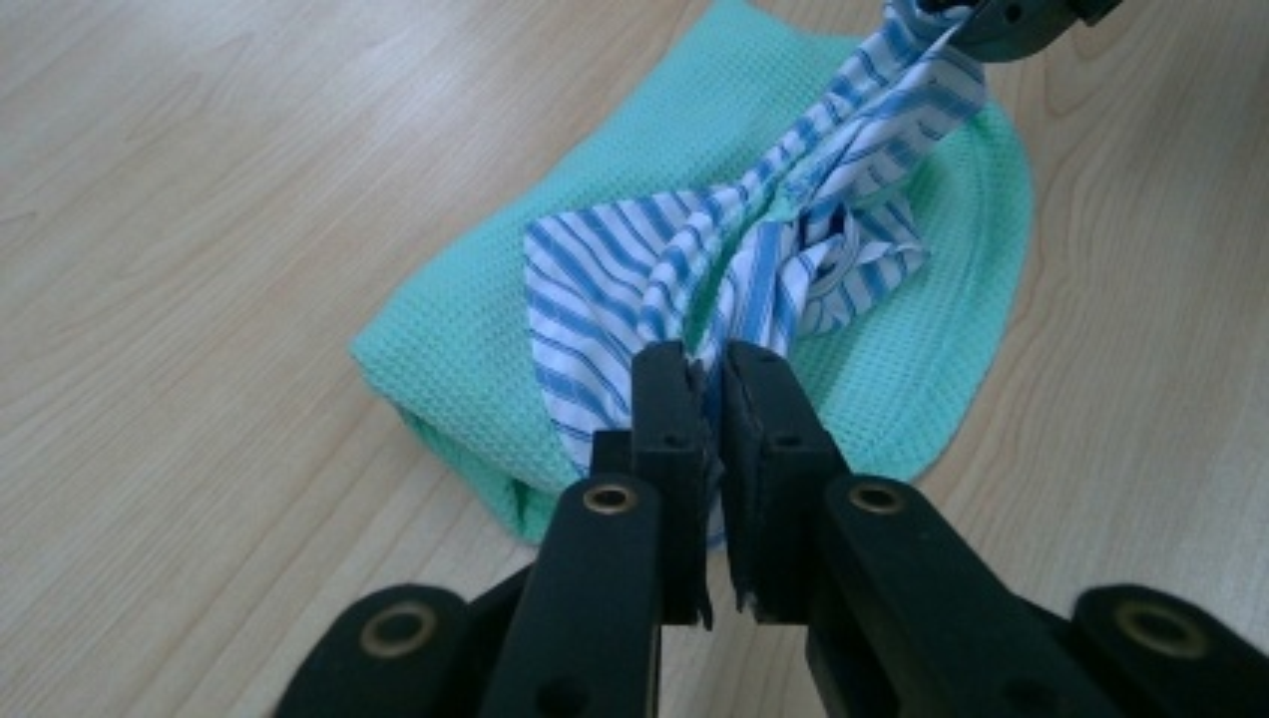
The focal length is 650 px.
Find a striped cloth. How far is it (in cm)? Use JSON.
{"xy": [755, 261], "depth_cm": 13.8}
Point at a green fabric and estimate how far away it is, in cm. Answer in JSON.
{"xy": [893, 372], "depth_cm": 16.4}
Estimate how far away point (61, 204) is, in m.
0.217
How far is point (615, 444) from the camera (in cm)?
9.0
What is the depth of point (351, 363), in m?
0.182
